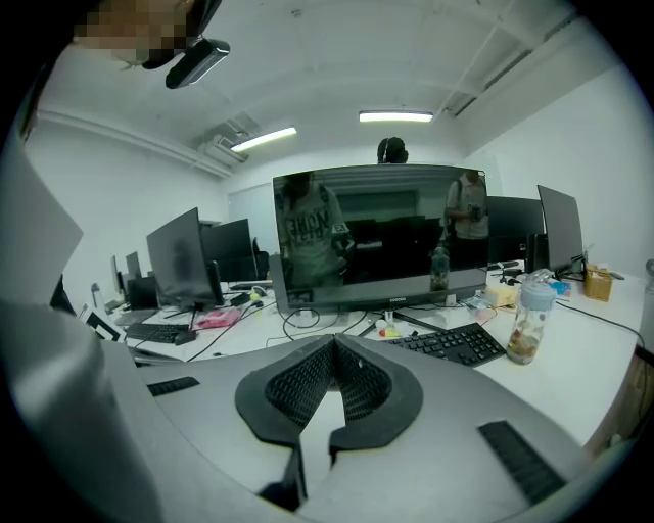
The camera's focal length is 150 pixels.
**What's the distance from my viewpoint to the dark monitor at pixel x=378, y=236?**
367 millimetres

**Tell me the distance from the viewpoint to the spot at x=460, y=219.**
337 millimetres

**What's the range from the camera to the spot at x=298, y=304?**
420 millimetres

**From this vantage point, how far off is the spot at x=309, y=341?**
91 millimetres

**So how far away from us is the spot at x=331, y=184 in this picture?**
353 millimetres

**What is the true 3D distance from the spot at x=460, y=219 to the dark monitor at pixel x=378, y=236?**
237 millimetres

